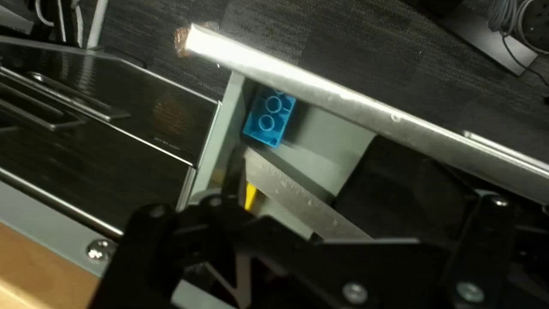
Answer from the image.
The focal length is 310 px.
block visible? Yes.
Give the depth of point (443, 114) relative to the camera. 109.0 cm.
